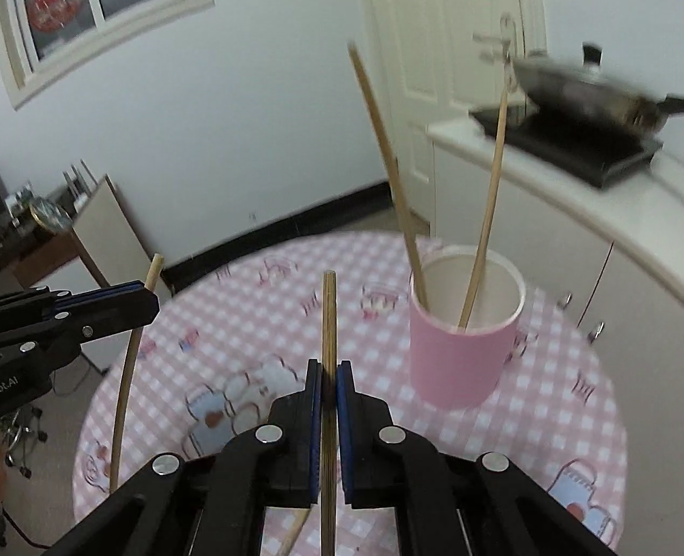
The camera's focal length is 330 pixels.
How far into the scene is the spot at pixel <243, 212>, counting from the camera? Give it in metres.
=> 1.643 m
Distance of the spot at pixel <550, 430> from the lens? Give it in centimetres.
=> 21.6 cm
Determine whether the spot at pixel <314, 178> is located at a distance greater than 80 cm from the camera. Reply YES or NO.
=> YES
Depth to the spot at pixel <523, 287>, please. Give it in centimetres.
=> 20.1 cm
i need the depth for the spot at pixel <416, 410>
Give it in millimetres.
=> 262 mm
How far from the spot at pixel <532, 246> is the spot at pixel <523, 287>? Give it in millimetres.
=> 297 mm
